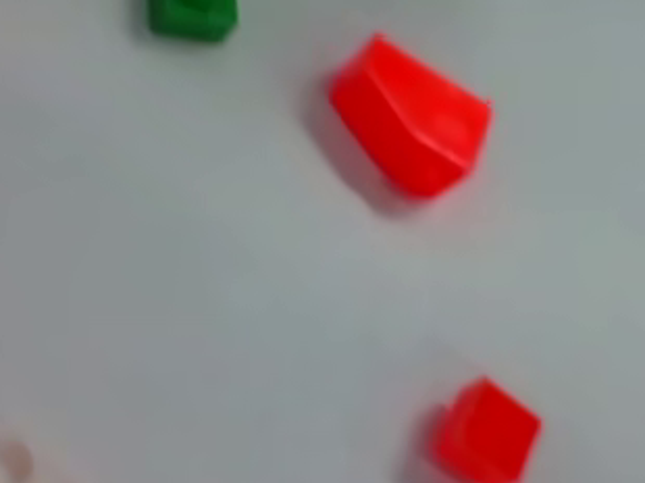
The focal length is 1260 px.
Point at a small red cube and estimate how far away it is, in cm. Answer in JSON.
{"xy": [485, 434], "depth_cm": 24.1}
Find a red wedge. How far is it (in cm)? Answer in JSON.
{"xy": [408, 115], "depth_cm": 26.1}
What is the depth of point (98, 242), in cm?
23.3
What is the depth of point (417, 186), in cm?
26.7
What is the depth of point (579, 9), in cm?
32.2
